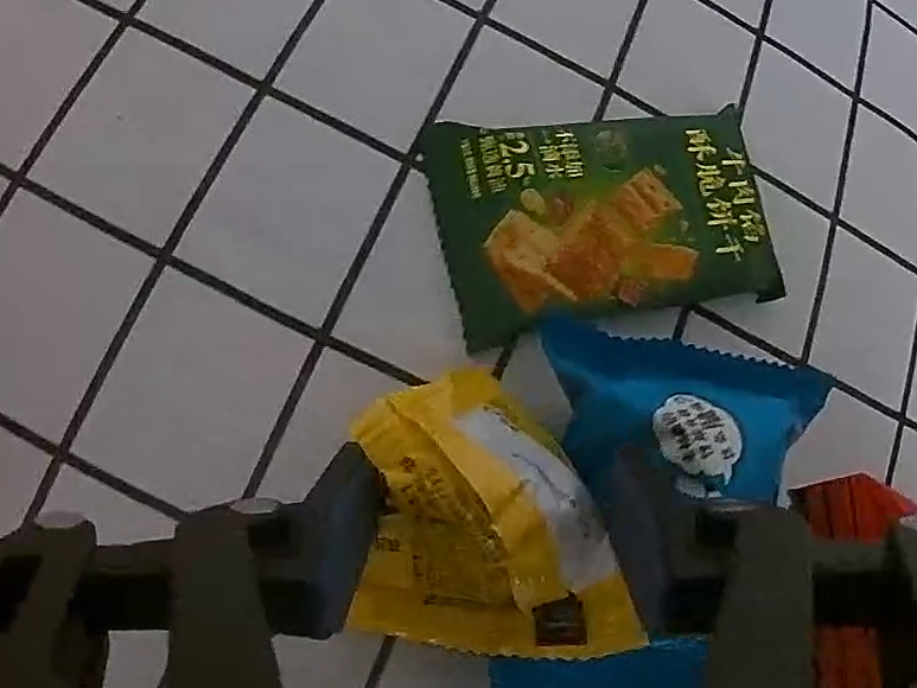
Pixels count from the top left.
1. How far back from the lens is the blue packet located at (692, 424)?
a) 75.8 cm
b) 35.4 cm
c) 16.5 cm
c
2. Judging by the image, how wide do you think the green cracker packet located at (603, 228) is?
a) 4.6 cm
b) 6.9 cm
a
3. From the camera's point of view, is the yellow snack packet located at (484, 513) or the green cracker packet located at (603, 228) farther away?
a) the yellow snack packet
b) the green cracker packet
b
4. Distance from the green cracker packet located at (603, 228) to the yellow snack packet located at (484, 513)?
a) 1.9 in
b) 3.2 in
b
